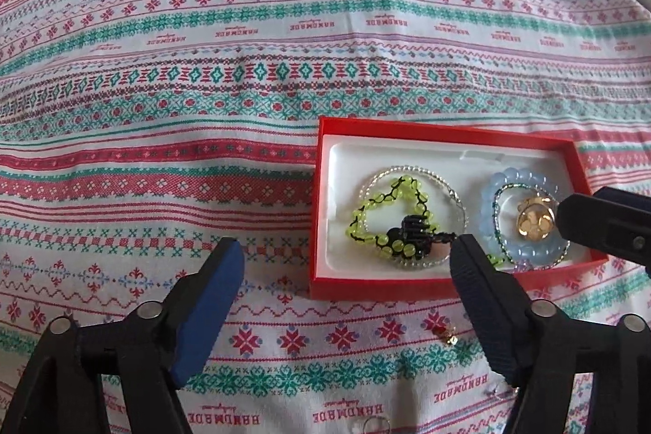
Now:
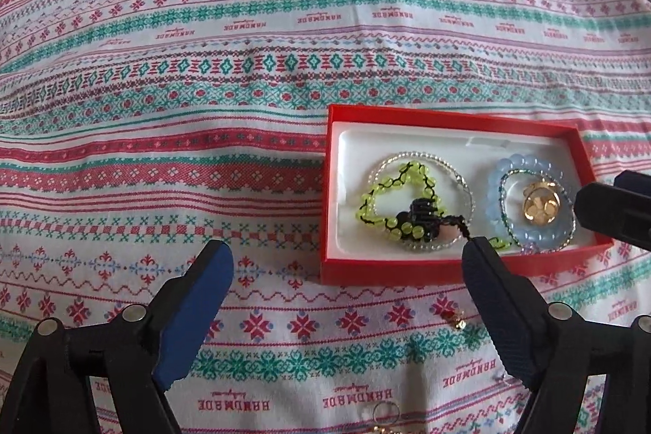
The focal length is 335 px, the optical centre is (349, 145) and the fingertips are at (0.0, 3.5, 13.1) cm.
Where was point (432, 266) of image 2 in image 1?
[423, 284]
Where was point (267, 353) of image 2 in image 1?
[256, 368]
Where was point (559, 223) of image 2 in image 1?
[554, 238]
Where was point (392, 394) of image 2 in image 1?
[382, 409]
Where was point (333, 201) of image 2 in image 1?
[323, 216]
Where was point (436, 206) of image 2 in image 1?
[428, 222]
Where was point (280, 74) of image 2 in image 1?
[271, 83]
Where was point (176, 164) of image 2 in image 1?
[165, 175]
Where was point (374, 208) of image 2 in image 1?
[364, 224]
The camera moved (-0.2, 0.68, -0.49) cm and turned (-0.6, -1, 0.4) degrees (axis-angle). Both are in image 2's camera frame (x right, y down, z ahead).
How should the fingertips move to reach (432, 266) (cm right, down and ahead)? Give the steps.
In image 1: (423, 284)
Lens distortion: too large to triangulate
Depth ≈ 17.0 cm
Right of the camera ≈ 4.5 cm
Down from the camera ≈ 6.6 cm
Offset = (right, down, depth) - fingertips = (4.5, 6.6, 17.0) - (0.0, 3.5, 13.1) = (4.5, 3.1, 3.9) cm
Between the fingers? no
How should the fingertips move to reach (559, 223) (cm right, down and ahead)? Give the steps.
In image 1: (554, 238)
Lens distortion: too large to triangulate
Depth ≈ 19.3 cm
Right of the camera ≈ 14.4 cm
Down from the camera ≈ 5.4 cm
Offset = (right, down, depth) - fingertips = (14.4, 5.4, 19.3) - (0.0, 3.5, 13.1) = (14.4, 1.9, 6.2) cm
Between the fingers? no
